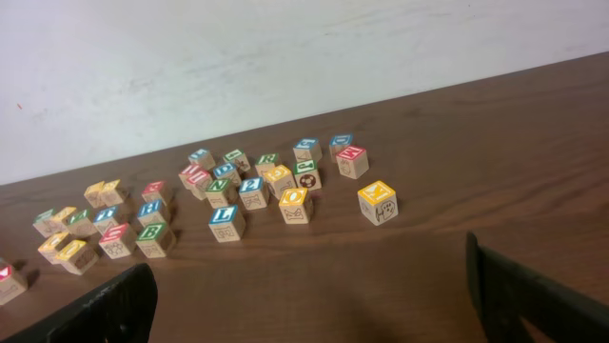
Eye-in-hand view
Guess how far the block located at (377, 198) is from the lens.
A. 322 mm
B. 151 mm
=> A.
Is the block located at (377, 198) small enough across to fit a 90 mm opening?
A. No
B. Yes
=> B.
